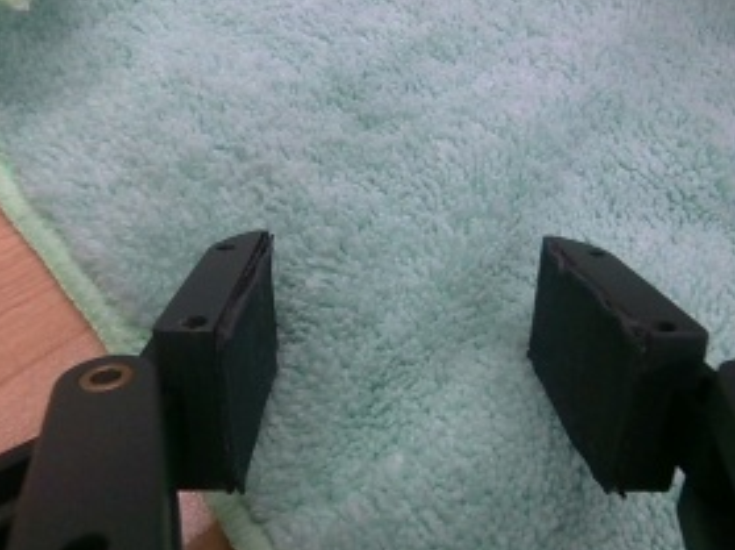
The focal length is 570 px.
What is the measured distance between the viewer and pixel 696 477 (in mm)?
69

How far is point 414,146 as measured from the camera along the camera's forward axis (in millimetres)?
121

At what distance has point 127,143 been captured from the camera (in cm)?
11.4

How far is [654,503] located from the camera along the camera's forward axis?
89 mm

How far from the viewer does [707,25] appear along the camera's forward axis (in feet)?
0.534

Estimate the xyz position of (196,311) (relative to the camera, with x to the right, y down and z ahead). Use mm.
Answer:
(-22, 5, 75)

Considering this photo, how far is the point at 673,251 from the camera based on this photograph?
118mm

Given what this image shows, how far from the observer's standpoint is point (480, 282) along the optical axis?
106 millimetres

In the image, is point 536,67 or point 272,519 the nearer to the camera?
point 272,519

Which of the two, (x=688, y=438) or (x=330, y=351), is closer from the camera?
(x=688, y=438)

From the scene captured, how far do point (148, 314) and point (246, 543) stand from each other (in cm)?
4.1

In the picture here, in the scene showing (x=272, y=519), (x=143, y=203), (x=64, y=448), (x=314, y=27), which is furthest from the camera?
(x=314, y=27)

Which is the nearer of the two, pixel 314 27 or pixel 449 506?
pixel 449 506

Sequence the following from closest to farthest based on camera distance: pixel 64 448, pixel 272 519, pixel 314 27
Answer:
pixel 64 448
pixel 272 519
pixel 314 27

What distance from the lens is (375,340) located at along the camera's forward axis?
3.86 inches

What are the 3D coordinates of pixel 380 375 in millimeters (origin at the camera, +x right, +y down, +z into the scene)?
(2, 17, 96)

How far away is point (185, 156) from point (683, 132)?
0.113 m

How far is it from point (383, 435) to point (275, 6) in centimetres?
10.8

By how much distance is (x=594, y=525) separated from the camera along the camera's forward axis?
87 millimetres

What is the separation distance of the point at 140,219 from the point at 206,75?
4.0cm

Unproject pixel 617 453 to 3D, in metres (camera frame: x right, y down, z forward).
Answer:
(0.033, 0.024, 0.074)

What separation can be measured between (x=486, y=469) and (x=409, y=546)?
0.017 meters

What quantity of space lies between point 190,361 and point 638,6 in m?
0.159
